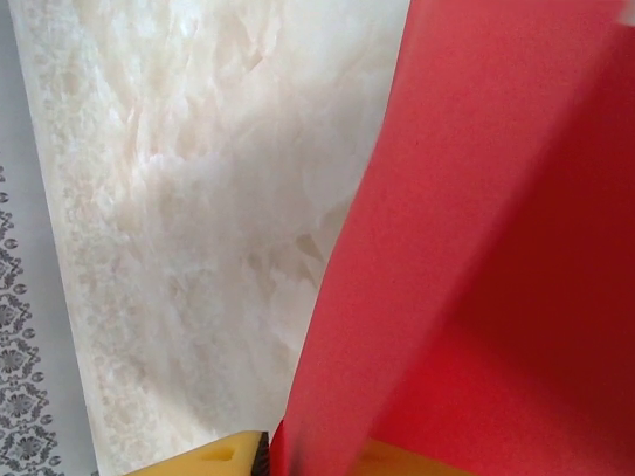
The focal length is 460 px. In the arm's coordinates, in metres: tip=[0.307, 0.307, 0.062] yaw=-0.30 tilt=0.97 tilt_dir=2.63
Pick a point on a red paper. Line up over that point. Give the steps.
Red paper: pixel (487, 337)
Where the gripper would land: (426, 393)
Gap right in the image ~ 0.013 m
Gap up in the image ~ 0.019 m
Image right, in the arm's axes = (cos(yaw), sin(yaw)) = (cos(-0.30), sin(-0.30)) = (0.955, -0.296)
Image up, in the arm's axes = (-sin(yaw), cos(yaw)) = (0.296, 0.955)
Move = gap right * image right + gap up * image up = 0.013 * (0.955, -0.296) + 0.019 * (0.296, 0.955) = (0.018, 0.014) m
Goal = tip + move = (0.307, 0.307) + (0.018, 0.014) = (0.325, 0.321) m
Length of the move = sqrt(0.018**2 + 0.014**2) = 0.023 m
Lined up before the move (within 0.02 m)? 0.023 >= 0.02, so no
